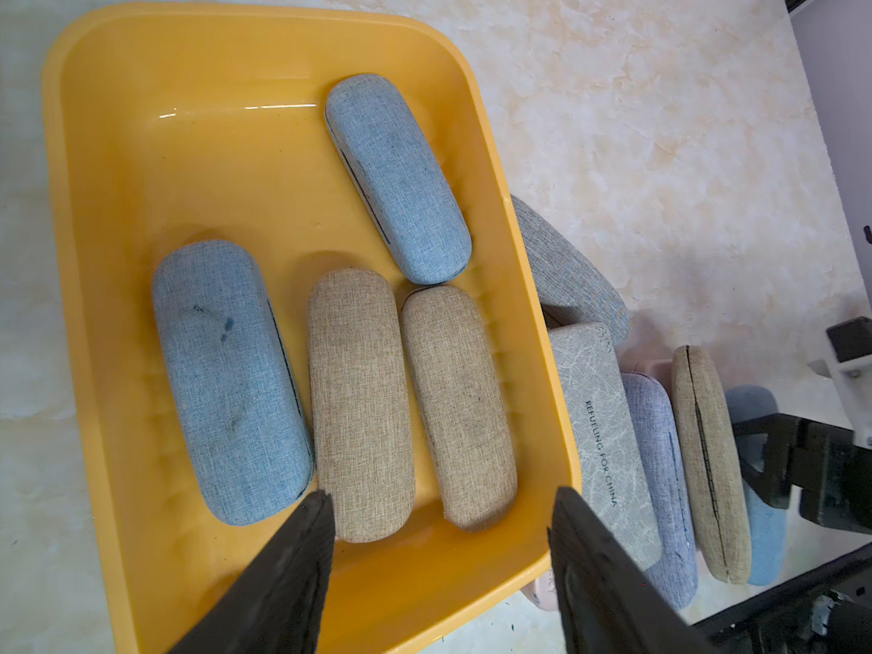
Is the target, the yellow tray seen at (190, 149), left or right of where the fingers are?
Answer:
left
How far up or down in the gripper frame must the TCP shift to be aligned with the yellow tray? (Unit: cm) Leave out the unit. Positive means up.
Answer:
5.6
How far should the end effector advance along its axis to be level with the yellow tray? (Unit: cm) Leave out the unit.
Answer:
22.2
As the gripper's camera sees it, which way, up or down, to aim at the blue case seen at (392, 165)?
Answer:
up
